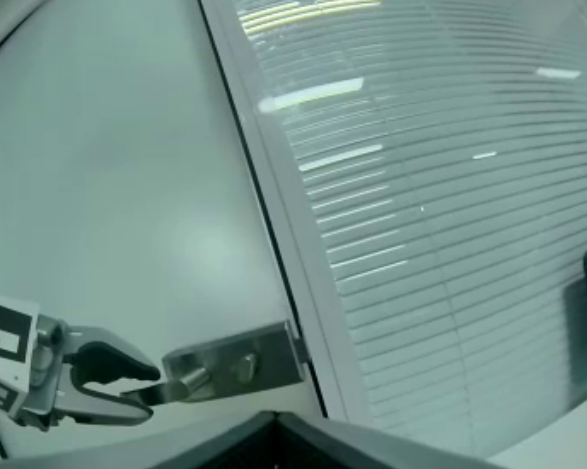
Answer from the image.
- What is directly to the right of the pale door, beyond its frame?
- A glass panel with blinds
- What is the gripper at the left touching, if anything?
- A metal door handle
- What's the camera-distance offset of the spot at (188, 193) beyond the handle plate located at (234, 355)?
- The spot at (188, 193) is farther from the camera than the handle plate located at (234, 355) by 11.3 cm.
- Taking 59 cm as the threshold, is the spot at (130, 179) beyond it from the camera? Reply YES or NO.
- NO
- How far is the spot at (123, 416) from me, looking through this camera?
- In camera coordinates, the spot at (123, 416) has a depth of 17.4 cm.
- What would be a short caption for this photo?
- Robot gripper at a door handle
